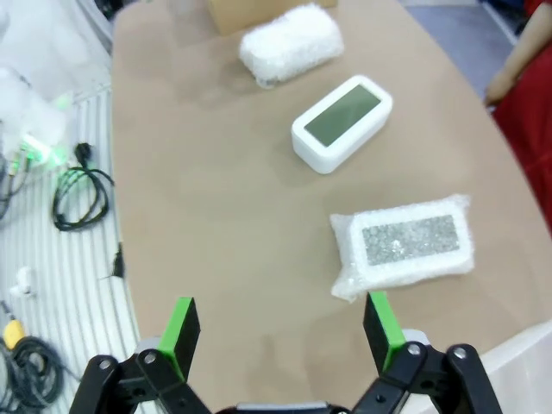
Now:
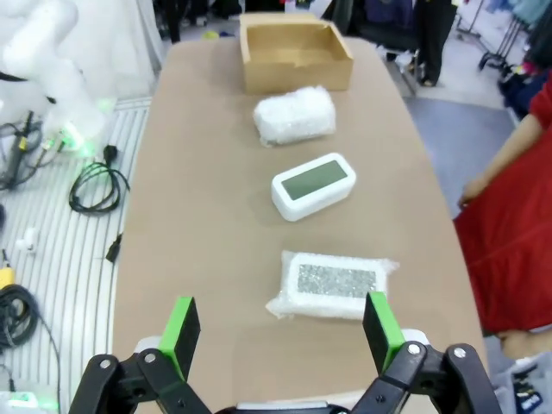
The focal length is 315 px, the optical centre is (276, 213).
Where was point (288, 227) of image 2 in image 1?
[326, 181]
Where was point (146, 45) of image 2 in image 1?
[91, 27]
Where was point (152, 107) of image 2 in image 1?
[113, 83]
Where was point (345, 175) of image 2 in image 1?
[378, 100]
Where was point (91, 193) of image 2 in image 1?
[75, 205]
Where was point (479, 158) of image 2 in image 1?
[470, 57]
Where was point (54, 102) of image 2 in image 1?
[2, 121]
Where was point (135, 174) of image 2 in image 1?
[116, 168]
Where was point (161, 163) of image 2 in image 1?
[143, 145]
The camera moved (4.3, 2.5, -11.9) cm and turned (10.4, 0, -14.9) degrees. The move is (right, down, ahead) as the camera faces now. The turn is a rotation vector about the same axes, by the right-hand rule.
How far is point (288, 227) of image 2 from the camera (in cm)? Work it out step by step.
In image 1: (326, 181)
Lens distortion: small
Corrected for the turn = (326, 181) rotated by (-10.4, 0, 14.9) degrees = (325, 252)
Parallax in x = 325 - 288 = 37 px
Pixels from centre = 325 - 276 = 49 px
Depth = (focal length * move right - pixels from centre * move ahead) / parallax = (315 * 4.3 - 49 * (-11.9)) / 37 = (1354.5 - (-583.1)) / 37 = 1937.6 / 37 = 52.4 cm
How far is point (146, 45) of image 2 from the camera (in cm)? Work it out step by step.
In image 1: (91, 27)
Lens distortion: too large to triangulate
Depth by eye ≈ 176.3 cm
